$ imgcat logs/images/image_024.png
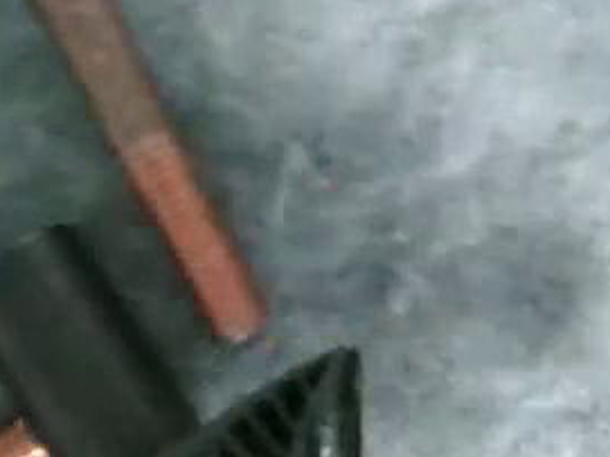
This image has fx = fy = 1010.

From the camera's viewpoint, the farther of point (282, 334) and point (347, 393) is point (282, 334).
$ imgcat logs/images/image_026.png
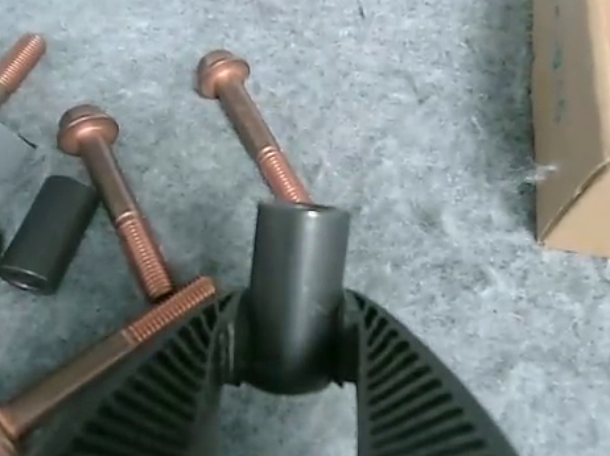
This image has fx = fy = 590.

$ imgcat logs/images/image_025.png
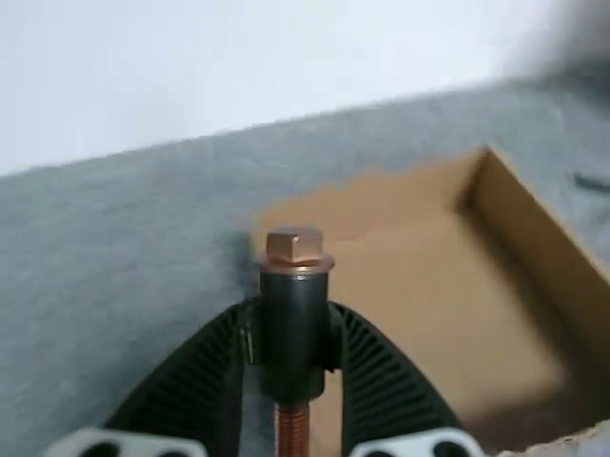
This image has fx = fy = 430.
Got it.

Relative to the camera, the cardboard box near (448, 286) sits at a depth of 10.4 inches.
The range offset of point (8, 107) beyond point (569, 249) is 4.8 inches.
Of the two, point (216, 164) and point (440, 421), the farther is point (216, 164).
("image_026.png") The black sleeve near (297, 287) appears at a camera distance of 4.8 inches.
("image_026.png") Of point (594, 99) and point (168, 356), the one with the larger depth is point (594, 99).
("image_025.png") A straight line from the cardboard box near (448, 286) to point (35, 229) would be 12.8 inches long.
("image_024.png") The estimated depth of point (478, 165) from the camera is 5.5 inches.
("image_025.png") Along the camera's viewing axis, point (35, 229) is 13.8 inches out.
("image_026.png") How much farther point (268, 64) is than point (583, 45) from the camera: 2.0 inches.
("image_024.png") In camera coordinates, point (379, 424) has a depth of 5.5 inches.
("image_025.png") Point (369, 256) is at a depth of 11.2 inches.
